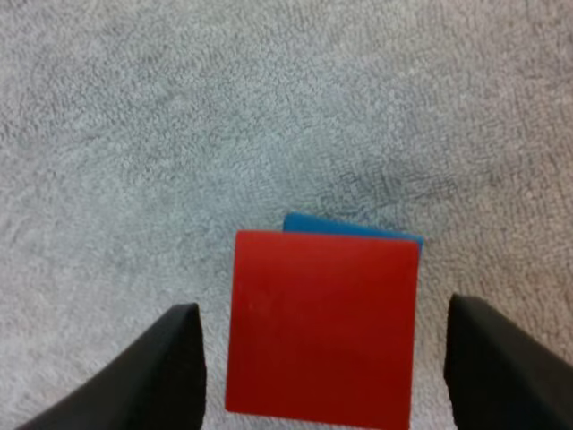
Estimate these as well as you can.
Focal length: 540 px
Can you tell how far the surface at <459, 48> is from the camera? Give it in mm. 189 mm
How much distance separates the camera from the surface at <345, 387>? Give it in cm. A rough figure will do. 12 cm
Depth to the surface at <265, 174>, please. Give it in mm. 199 mm
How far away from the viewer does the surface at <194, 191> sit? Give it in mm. 203 mm
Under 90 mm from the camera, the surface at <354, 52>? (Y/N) N
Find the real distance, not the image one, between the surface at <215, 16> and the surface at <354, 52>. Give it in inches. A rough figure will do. 2 in
